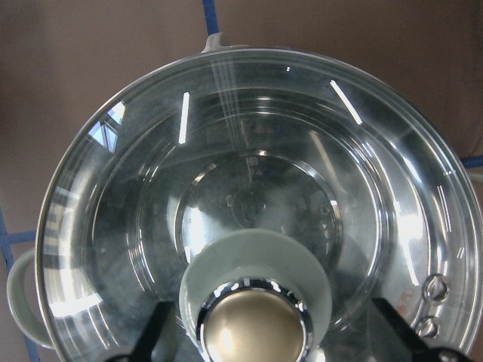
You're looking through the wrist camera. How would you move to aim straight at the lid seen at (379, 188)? right 82 millimeters and up 46 millimeters
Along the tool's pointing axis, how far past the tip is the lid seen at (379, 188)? 85 millimeters
